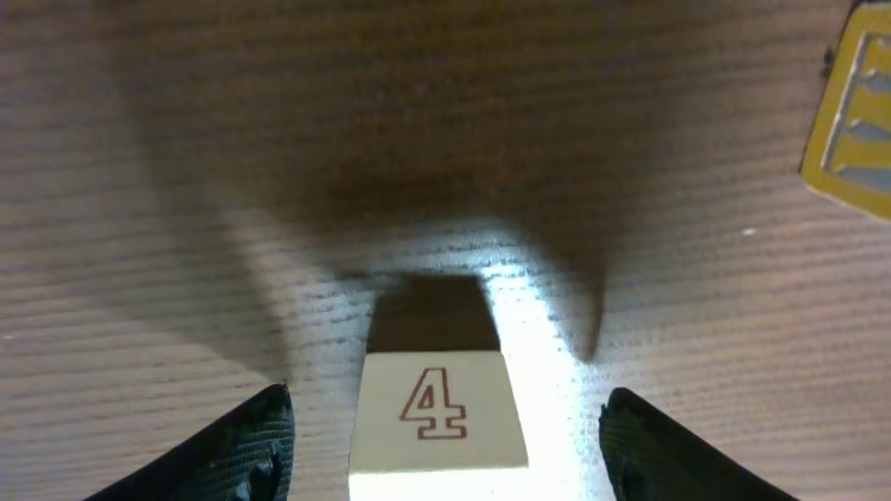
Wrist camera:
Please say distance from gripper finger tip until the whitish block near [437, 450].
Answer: 19 millimeters
